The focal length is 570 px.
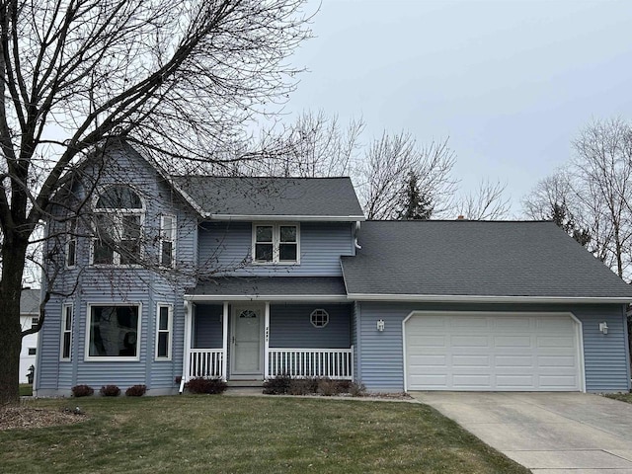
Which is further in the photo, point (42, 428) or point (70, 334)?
point (70, 334)

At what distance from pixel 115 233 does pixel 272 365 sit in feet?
23.3

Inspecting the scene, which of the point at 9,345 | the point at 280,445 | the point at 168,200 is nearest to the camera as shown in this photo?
the point at 280,445

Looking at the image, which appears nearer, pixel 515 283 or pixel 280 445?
pixel 280 445

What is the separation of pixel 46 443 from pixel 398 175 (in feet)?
77.1

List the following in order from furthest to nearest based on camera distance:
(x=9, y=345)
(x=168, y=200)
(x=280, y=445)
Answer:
(x=168, y=200) → (x=9, y=345) → (x=280, y=445)

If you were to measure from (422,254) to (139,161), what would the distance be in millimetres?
8338

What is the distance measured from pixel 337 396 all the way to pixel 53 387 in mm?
7345

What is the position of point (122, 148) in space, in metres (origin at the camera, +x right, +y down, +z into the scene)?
(-3.50, -1.60, 10.38)

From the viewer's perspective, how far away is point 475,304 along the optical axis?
1498 centimetres

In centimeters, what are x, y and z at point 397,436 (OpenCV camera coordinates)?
(128, 313, 897)

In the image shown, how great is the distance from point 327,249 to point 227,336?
3.75m

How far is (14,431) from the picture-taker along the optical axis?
9.16 meters

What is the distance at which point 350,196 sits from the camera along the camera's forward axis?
1789 centimetres

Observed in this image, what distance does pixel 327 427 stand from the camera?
9.75 meters

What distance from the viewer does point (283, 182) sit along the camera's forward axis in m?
17.9

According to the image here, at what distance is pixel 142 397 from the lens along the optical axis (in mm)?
13969

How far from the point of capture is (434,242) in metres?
17.8

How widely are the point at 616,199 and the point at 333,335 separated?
21.3 metres

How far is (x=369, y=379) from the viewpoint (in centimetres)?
1452

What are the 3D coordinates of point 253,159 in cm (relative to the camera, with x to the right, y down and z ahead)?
(-106, -131, 968)

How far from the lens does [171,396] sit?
13.9m

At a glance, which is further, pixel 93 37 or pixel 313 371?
pixel 313 371
